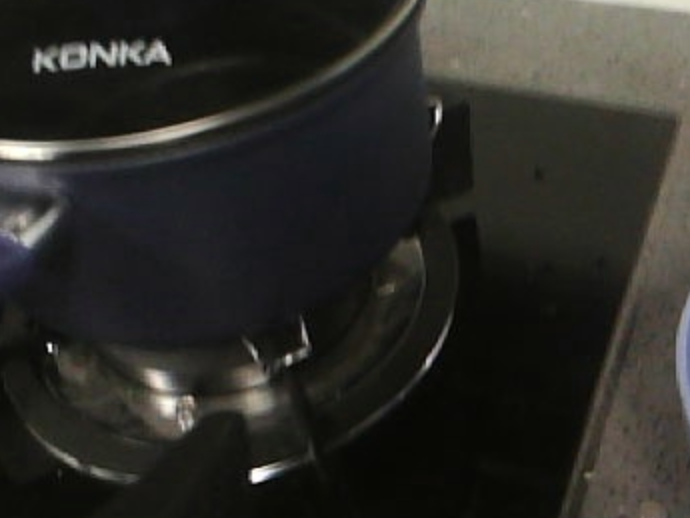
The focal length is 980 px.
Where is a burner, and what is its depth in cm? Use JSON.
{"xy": [309, 383], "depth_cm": 35.0}
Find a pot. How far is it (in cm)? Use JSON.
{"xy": [233, 189], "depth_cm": 25.2}
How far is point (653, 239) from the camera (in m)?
0.418
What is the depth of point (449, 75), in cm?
51.3
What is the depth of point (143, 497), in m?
0.091
